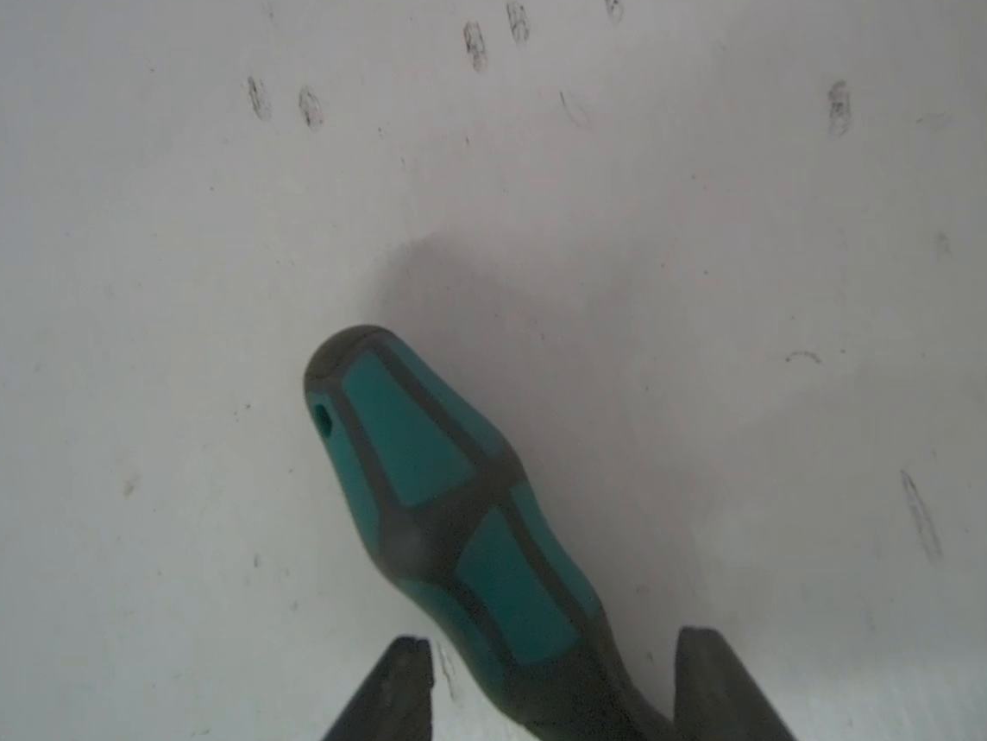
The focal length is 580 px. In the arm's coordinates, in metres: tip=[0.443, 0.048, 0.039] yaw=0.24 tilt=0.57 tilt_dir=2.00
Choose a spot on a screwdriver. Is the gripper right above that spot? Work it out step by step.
Screwdriver: at (443, 503)
Spot straight below the gripper: (542, 655)
Error right in the image ≈ -0.016 m
Error up in the image ≈ 0.023 m
Image right, in the arm's axes = (cos(yaw), sin(yaw)) = (cos(0.24), sin(0.24)) = (0.971, 0.238)
Image up, in the arm's axes = (-sin(yaw), cos(yaw)) = (-0.238, 0.971)
Move = error right × image right + error up × image up = -0.016 × (0.971, 0.238) + 0.023 × (-0.238, 0.971) = (-0.021, 0.019) m
New position = tip + move = (0.443, 0.048) + (-0.021, 0.019) = (0.422, 0.067) m
Distance to move = √((-0.021)² + 0.019²) = 0.028 m
Lined up (within 0.02 m)? 0.028 ≥ 0.02, so no
